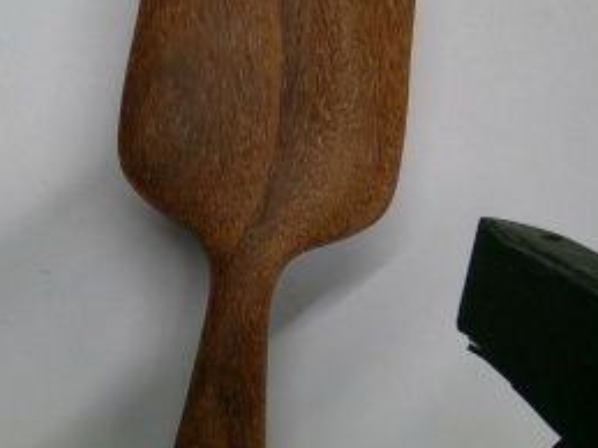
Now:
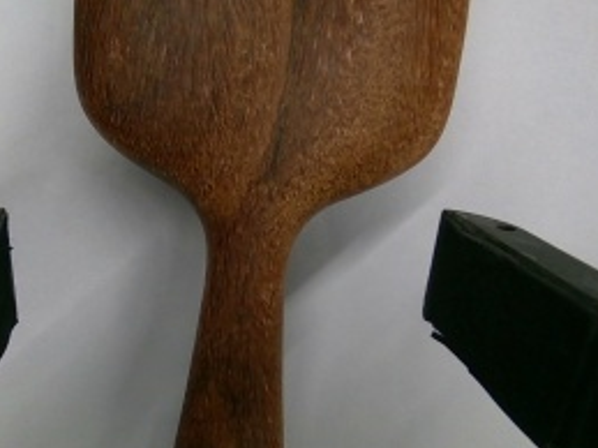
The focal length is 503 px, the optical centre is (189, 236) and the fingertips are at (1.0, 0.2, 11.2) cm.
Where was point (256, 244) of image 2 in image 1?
[249, 274]
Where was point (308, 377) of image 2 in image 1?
[290, 406]
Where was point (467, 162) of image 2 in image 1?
[417, 235]
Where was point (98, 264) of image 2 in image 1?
[118, 298]
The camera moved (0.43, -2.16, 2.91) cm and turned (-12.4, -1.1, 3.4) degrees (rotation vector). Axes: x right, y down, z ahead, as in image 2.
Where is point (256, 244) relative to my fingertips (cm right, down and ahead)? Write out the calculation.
Match in image 1: (249, 274)
Lens distortion: small
With the camera's turn undone = (249, 274) rotated by (12.4, 1.1, -3.4) degrees = (258, 161)
Shift in y = 161 - 244 = -83 px
Pixels from centre = 161 - 236 = -75 px
Depth = (focal length * move down - pixels from centre * move ahead) / shift = (503 * (-2.16) - (-75) * 2.91) / (-83) = (-1086.48 - (-218.25)) / (-83) = -868.23 / (-83) = 10.5 cm
Right of the camera = (x - centre x) * depth / focal length = (256 - 189) * 10.5 / 503 = 1.4 cm
Down from the camera = (y - centre y) * depth / focal length = (244 - 236) * 10.5 / 503 = 0.2 cm
From the fingertips = (right, down, depth) - fingertips = (1.4, 0.2, 10.5) - (1.0, 0.2, 11.2) = (0.4, 0.0, -0.7) cm
Between the fingers? yes
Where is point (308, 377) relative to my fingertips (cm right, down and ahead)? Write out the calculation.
Match in image 1: (290, 406)
Lens distortion: small
With the camera's turn undone = (290, 406) rotated by (12.4, 1.1, -3.4) degrees = (302, 286)
Shift in y = 286 - 377 = -91 px
Pixels from centre = 286 - 236 = 50 px
Depth = (focal length * move down - pixels from centre * move ahead) / shift = (503 * (-2.16) - 50 * 2.91) / (-91) = (-1086.48 - 145.5) / (-91) = -1231.98 / (-91) = 13.5 cm
Right of the camera = (x - centre x) * depth / focal length = (308 - 189) * 13.5 / 503 = 3.2 cm
Down from the camera = (y - centre y) * depth / focal length = (377 - 236) * 13.5 / 503 = 3.8 cm
From the fingertips = (right, down, depth) - fingertips = (3.2, 3.8, 13.5) - (1.0, 0.2, 11.2) = (2.2, 3.6, 2.3) cm
Between the fingers? no
